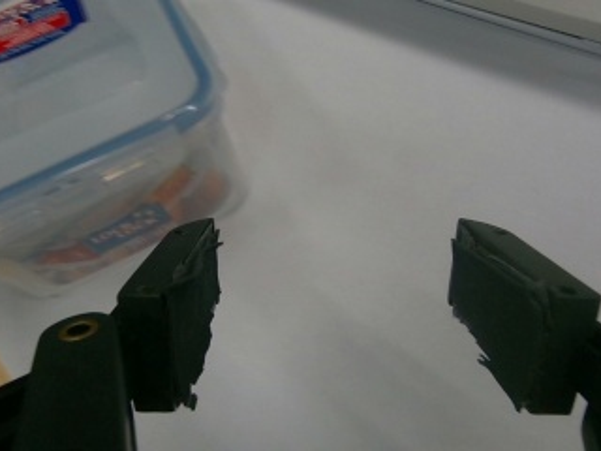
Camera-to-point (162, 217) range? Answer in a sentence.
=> The range from the camera to point (162, 217) is 182 millimeters.
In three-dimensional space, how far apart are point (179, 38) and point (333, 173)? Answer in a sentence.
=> distance from point (179, 38) to point (333, 173) is roughly 91 millimeters
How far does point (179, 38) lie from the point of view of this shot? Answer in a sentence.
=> Measured from the camera, point (179, 38) is 163 millimeters away.
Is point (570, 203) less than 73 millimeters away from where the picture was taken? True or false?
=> False.
